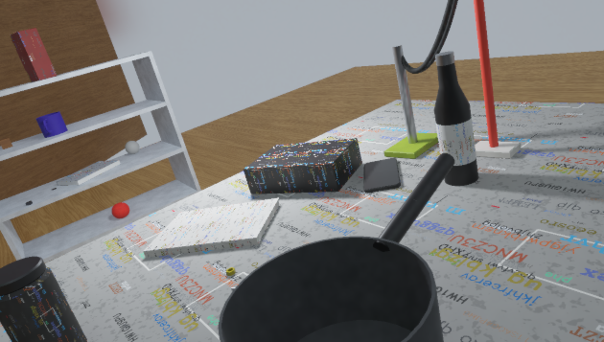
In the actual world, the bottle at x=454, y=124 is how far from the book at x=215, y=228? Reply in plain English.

Around 0.473 m.

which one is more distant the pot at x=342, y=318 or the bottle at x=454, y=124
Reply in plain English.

The bottle is the farther one.

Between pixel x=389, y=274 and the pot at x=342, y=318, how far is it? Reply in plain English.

About 0.094 m apart.

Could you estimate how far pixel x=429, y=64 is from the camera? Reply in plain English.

Pixel x=429, y=64 sits about 0.916 m away.

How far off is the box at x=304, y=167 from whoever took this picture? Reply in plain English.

Roughly 0.922 m.

